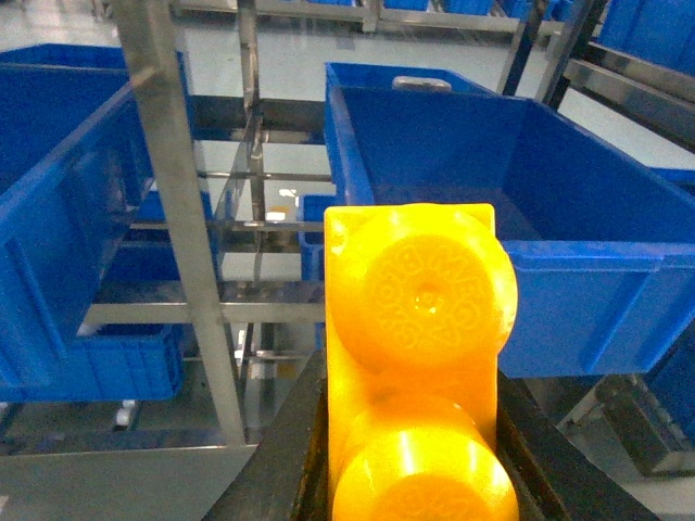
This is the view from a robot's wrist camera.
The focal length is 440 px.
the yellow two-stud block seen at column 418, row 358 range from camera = 2.6 inches.
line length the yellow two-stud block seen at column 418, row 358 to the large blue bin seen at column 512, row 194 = 31.8 inches.
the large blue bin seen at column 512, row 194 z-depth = 31.9 inches.
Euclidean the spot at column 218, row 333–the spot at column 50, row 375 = 7.5 inches.
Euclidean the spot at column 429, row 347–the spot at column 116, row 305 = 21.3 inches.
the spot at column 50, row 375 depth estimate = 15.4 inches.
